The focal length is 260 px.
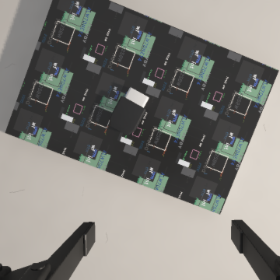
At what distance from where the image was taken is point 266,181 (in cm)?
25.3

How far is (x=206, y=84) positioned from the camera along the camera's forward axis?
23.7 cm

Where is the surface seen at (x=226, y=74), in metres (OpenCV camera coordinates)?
(0.083, -0.062, 0.235)

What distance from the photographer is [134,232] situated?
269mm

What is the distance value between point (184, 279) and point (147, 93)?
19.8 centimetres

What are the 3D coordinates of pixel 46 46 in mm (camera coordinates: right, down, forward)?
(-86, -87, 250)

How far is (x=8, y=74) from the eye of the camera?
0.271m

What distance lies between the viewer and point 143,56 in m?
0.242

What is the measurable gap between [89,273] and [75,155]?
0.420ft

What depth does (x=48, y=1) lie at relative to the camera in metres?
0.263

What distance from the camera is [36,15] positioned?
10.43 inches

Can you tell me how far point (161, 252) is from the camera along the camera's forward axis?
26.8 cm

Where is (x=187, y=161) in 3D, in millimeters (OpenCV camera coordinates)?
(47, 21, 244)

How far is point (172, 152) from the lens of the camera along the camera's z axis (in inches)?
9.63
